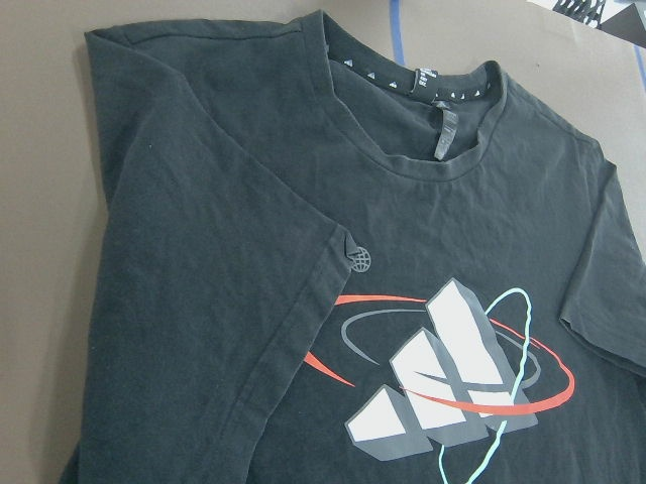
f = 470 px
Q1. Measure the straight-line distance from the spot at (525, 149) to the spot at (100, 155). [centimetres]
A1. Close to 35.6 centimetres.

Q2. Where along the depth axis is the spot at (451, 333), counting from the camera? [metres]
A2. 0.342 metres.

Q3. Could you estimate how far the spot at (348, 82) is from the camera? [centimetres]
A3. Approximately 34.0 centimetres.

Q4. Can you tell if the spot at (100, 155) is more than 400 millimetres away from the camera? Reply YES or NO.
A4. NO

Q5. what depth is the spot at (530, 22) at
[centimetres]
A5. 49.2 centimetres.

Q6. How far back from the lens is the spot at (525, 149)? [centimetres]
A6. It's about 43.2 centimetres away.

